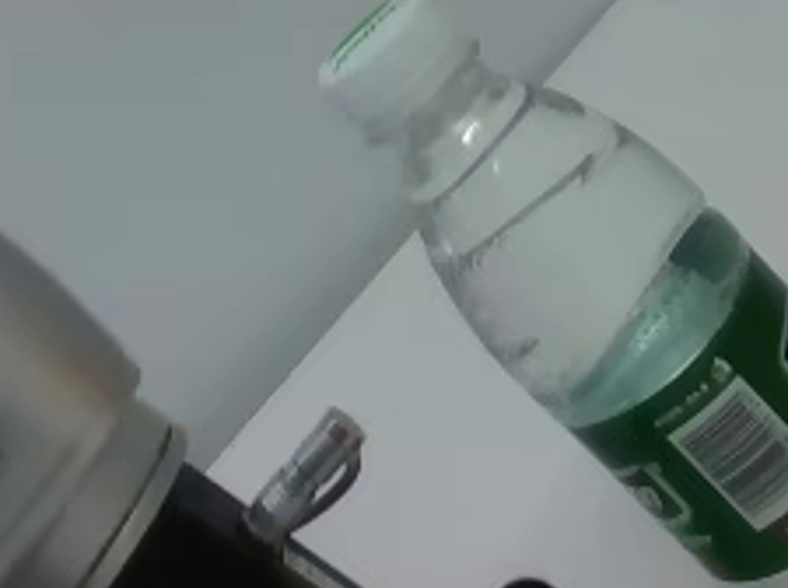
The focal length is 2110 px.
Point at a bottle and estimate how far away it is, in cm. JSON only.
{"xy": [614, 295], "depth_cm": 45.6}
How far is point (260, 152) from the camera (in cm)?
92.3
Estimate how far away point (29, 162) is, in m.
0.89
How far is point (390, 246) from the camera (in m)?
0.94
